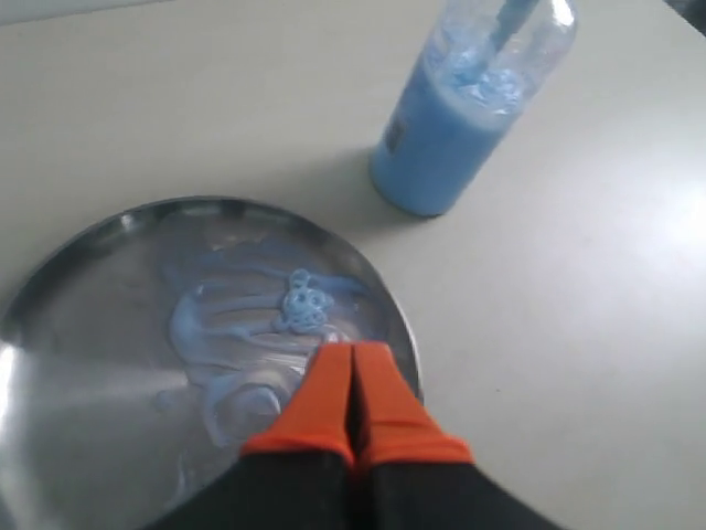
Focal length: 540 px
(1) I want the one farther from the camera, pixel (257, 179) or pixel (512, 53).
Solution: Pixel (257, 179).
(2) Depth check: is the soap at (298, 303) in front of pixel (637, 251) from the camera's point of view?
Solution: Yes.
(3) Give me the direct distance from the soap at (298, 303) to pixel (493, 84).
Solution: 193 millimetres.
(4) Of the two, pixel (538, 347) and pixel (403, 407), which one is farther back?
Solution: Pixel (538, 347).
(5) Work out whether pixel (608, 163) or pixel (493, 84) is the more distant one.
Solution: Pixel (608, 163).
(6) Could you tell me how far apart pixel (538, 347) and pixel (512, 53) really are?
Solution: 215 millimetres.
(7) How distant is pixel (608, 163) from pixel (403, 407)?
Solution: 536 millimetres.
